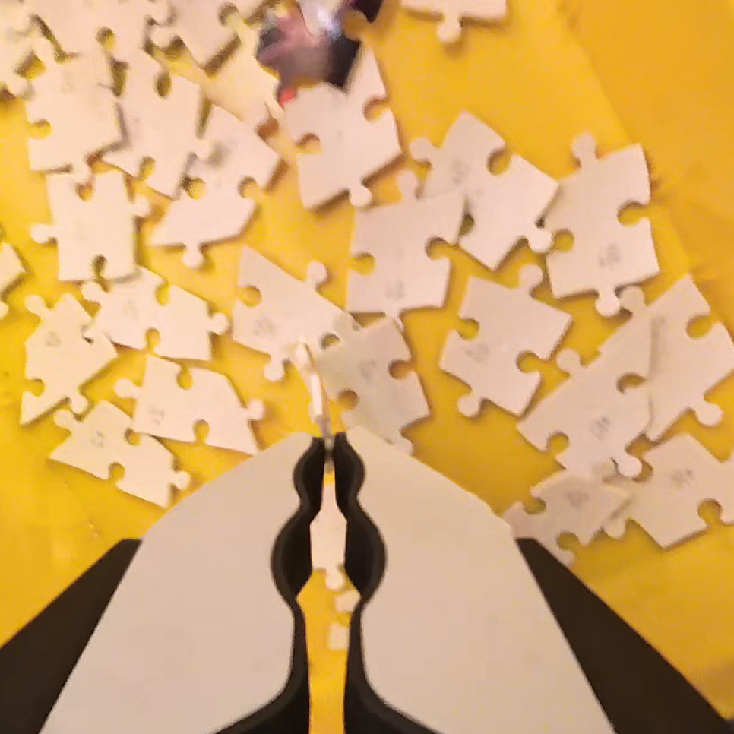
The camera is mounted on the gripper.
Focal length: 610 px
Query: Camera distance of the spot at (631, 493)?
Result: 16.3cm.
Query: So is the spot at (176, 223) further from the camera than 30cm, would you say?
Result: No.
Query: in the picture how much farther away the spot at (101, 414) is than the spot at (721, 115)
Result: 4.9cm.
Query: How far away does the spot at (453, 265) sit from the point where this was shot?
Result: 17.1cm.
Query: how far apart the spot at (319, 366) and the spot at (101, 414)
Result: 6.9cm.
